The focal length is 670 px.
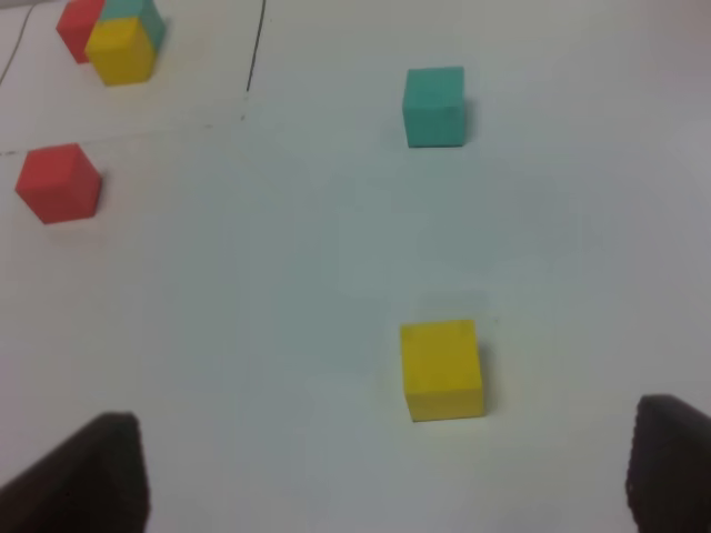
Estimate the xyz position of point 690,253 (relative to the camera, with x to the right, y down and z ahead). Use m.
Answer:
(0.204, -0.010, 0.410)

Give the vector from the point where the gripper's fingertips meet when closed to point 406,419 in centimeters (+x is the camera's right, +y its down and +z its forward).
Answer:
(2.5, 5.3, 25.8)

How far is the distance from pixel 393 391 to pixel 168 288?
0.178 m

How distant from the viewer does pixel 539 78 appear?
527 mm

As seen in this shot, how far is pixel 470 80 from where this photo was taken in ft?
1.769

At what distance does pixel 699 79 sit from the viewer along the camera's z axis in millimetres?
497

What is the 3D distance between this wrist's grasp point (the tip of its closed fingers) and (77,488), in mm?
50

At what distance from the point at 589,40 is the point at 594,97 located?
0.224ft

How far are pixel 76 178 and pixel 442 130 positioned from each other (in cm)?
27.2

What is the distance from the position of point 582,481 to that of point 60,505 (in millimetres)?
306

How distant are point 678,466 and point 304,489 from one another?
0.935 ft

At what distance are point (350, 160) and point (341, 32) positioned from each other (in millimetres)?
164

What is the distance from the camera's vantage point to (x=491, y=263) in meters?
0.430

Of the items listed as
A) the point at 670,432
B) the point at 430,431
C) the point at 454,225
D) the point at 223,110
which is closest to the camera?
the point at 670,432

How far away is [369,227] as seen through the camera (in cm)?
46.6

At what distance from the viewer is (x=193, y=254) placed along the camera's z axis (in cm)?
47.7

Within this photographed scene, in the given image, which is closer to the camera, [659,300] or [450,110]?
[659,300]

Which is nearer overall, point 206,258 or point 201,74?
point 206,258

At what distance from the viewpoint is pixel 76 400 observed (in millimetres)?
421

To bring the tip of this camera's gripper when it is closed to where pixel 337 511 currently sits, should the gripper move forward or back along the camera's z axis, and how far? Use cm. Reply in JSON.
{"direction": "forward", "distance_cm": 23.4}

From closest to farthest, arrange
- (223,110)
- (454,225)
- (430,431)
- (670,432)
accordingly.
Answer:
(670,432) < (430,431) < (454,225) < (223,110)

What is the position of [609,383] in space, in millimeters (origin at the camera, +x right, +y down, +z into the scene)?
(141, 62, 370)

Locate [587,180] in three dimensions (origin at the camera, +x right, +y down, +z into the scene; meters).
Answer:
(0.159, -0.061, 0.458)

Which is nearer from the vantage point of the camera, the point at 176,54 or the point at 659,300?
the point at 659,300

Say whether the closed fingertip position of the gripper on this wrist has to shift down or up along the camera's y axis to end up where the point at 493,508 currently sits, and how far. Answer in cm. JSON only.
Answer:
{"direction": "down", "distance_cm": 9.0}

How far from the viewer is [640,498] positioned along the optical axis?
116mm

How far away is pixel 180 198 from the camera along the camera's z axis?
0.514 m
